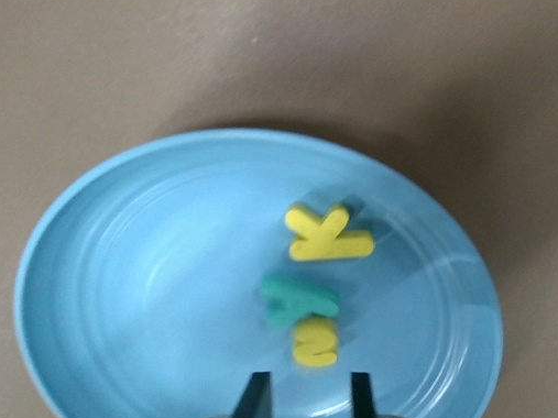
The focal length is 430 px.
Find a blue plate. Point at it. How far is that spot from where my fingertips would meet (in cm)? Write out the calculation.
Where the fingertips would meet: at (309, 397), depth ≈ 16.4 cm
Blue plate: at (113, 297), depth ≈ 18.3 cm
Forward = object depth - fingertip depth = 18.3 - 16.4 = 1.9 cm
Right of the fingertips ≈ -8.5 cm
Down from the fingertips ≈ -3.6 cm
Distance = sqrt(forward^2 + right^2 + down^2) = sqrt(1.9^2 + (-8.5)^2 + (-3.6)^2) = 9.4 cm
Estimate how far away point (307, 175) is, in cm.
15.7
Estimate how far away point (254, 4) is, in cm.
14.5
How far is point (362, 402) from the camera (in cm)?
13.6
